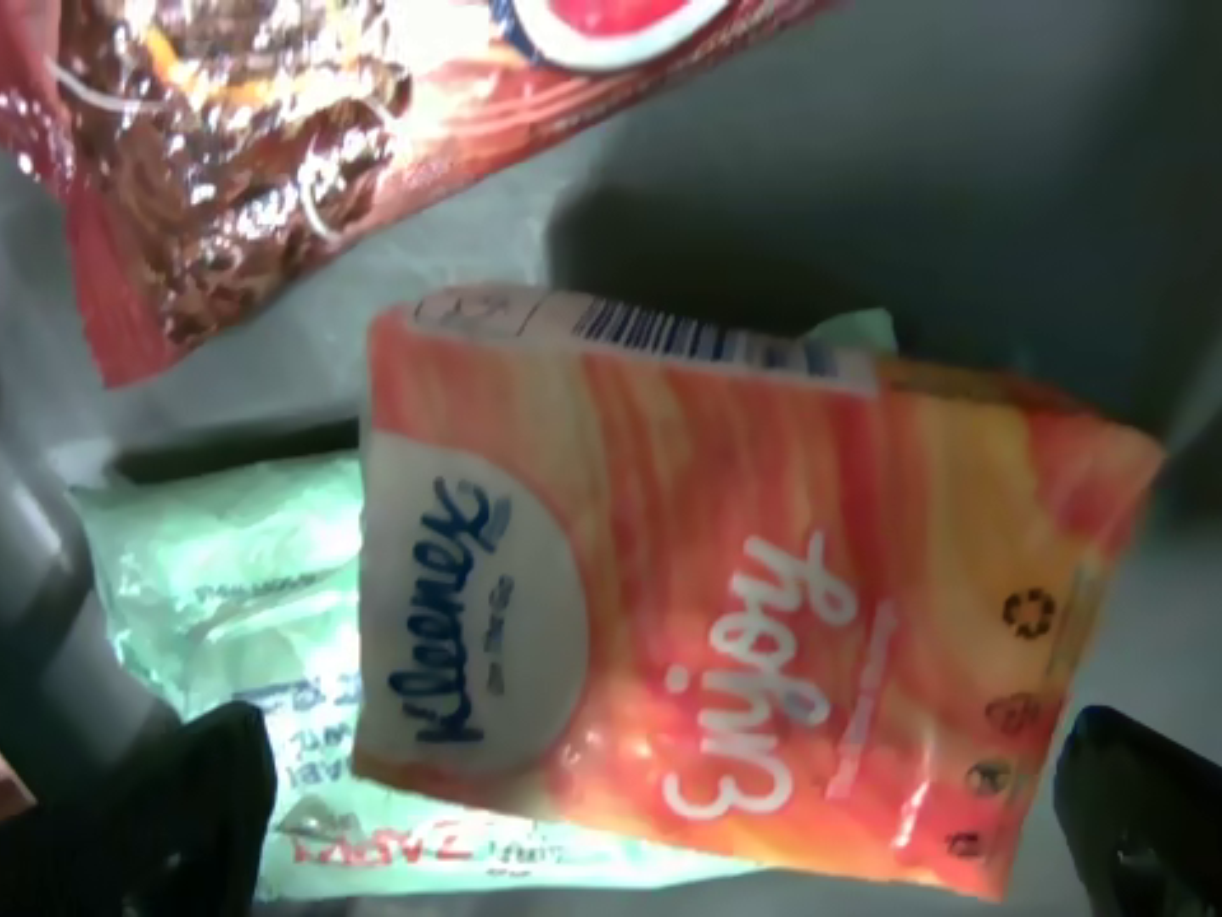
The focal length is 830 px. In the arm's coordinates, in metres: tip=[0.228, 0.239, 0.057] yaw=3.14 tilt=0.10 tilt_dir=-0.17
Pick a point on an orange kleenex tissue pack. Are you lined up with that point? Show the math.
Orange kleenex tissue pack: pixel (726, 587)
Spot straight below the gripper: (650, 752)
Offset right in the image ≈ 0.008 m
Offset up in the image ≈ 0.028 m
Image right, in the arm's axes = (cos(yaw), sin(yaw)) = (cos(3.14), sin(3.14)) = (-1.000, 0.002)
Image up, in the arm's axes = (-sin(yaw), cos(yaw)) = (-0.002, -1.000)
Move = offset right × image right + offset up × image up = 0.008 × (-1.000, 0.002) + 0.028 × (-0.002, -1.000) = (-0.008, -0.028) m
Target = tip + move = (0.228, 0.239) + (-0.008, -0.028) = (0.220, 0.211) m
Length of the move = √((-0.008)² + (-0.028)²) = 0.029 m
Lined up (within 0.02 m)? 0.029 ≥ 0.02, so no
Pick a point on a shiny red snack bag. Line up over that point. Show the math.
Shiny red snack bag: pixel (273, 154)
Spot straight below the gripper: (650, 752)
Offset right in the image ≈ -0.046 m
Offset up in the image ≈ 0.063 m
Image right, in the arm's axes = (cos(yaw), sin(yaw)) = (cos(3.14), sin(3.14)) = (-1.000, 0.002)
Image up, in the arm's axes = (-sin(yaw), cos(yaw)) = (-0.002, -1.000)
Move = offset right × image right + offset up × image up = -0.046 × (-1.000, 0.002) + 0.063 × (-0.002, -1.000) = (0.046, -0.063) m
Target = tip + move = (0.228, 0.239) + (0.046, -0.063) = (0.274, 0.176) m
Length of the move = √(0.046² + (-0.063)²) = 0.078 m
Lined up already (within 0.02 m)? 0.078 ≥ 0.02, so no
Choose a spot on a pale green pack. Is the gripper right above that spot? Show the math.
Pale green pack: pixel (220, 612)
Spot straight below the gripper: (650, 752)
Offset right in the image ≈ -0.067 m
Offset up in the image ≈ -0.002 m
Image right, in the arm's axes = (cos(yaw), sin(yaw)) = (cos(3.14), sin(3.14)) = (-1.000, 0.002)
Image up, in the arm's axes = (-sin(yaw), cos(yaw)) = (-0.002, -1.000)
Move = offset right × image right + offset up × image up = -0.067 × (-1.000, 0.002) + (-0.002) × (-0.002, -1.000) = (0.067, 0.002) m
Target = tip + move = (0.228, 0.239) + (0.067, 0.002) = (0.295, 0.241) m
Length of the move = √(0.067² + 0.002²) = 0.067 m
Lined up (within 0.02 m)? 0.067 ≥ 0.02, so no
